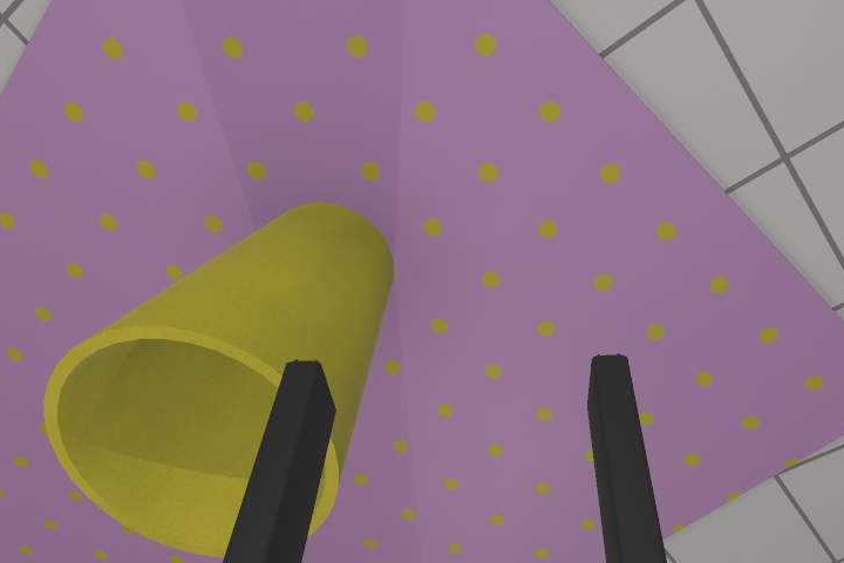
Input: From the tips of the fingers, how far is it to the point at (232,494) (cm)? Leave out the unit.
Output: 9.3
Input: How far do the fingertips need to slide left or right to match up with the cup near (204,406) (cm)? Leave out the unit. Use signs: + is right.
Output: -7.8
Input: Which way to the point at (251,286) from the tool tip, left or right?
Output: left
